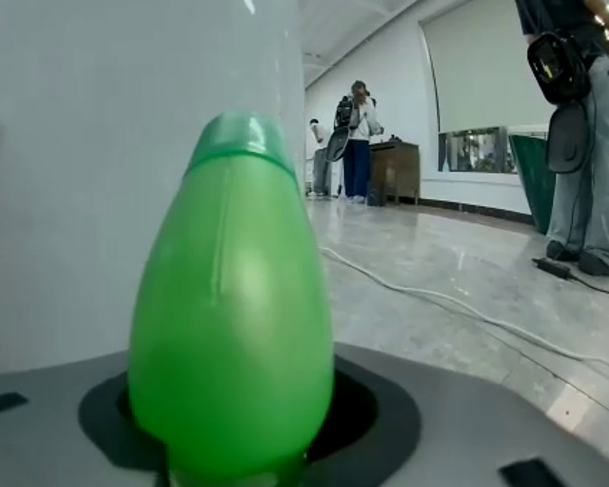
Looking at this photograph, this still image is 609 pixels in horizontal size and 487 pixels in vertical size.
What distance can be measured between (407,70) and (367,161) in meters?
1.625

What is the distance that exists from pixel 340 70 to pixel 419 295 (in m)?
4.823

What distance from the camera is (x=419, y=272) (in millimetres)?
583

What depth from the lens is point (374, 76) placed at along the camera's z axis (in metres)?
3.105

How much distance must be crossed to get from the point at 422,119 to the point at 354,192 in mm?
1434

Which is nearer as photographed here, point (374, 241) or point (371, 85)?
point (374, 241)

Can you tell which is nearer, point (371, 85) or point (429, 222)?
point (429, 222)

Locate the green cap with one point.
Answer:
(241,136)

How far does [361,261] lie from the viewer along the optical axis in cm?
65.2

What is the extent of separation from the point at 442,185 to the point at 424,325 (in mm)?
2862

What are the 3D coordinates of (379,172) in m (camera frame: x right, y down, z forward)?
(0.979, -0.890, 2.744)

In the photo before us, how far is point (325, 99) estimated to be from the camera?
4277 mm

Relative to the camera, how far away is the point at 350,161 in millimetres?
2691

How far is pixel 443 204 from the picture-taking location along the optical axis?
2595 millimetres

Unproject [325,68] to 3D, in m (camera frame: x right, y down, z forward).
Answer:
(0.639, -3.612, 3.838)

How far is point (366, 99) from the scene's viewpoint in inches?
92.70

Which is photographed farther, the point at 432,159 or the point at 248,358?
the point at 432,159

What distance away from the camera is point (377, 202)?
246.8 cm
